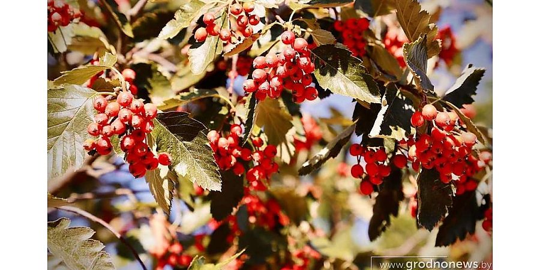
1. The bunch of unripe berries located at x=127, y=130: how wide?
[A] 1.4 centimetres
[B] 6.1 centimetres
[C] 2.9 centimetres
[B]
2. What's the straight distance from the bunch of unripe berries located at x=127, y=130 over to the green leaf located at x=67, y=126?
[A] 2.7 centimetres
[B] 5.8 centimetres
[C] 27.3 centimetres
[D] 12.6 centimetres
[B]
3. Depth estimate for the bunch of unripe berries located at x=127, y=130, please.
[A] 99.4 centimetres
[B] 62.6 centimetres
[B]
